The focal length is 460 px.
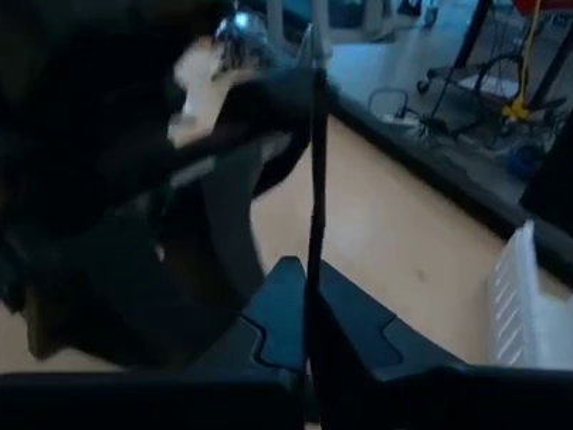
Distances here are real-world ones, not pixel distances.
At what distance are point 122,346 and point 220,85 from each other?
1.303 ft

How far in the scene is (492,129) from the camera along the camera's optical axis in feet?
8.114

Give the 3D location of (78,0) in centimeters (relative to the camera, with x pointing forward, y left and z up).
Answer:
(9.3, 4.4, 4.5)

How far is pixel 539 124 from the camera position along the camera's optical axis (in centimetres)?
245.2

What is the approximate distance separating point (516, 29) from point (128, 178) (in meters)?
3.425

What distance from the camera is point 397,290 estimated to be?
305 mm

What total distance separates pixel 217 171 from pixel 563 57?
9.281 feet

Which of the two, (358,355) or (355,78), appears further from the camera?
(355,78)

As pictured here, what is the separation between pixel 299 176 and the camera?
38.4 centimetres

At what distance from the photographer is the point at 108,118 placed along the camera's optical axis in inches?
5.16

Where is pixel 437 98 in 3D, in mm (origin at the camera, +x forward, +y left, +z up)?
(2617, -829, 645)

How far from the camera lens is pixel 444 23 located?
12.027 ft

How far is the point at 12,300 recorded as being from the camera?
120 millimetres

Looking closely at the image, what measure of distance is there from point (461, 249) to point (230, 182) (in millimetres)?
257

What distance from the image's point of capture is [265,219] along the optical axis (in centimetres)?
33.2

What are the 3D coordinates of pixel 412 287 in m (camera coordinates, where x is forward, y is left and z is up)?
(0.310, -0.081, -0.047)

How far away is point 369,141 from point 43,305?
0.377 metres

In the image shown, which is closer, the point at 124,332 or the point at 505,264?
the point at 124,332

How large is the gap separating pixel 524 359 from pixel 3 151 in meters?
0.228

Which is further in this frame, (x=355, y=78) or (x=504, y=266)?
(x=355, y=78)

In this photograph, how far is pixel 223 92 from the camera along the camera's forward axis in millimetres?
475

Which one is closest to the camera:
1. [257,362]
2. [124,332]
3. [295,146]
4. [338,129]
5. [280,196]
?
[257,362]

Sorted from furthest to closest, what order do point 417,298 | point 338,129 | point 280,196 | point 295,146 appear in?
point 338,129 > point 280,196 > point 417,298 > point 295,146
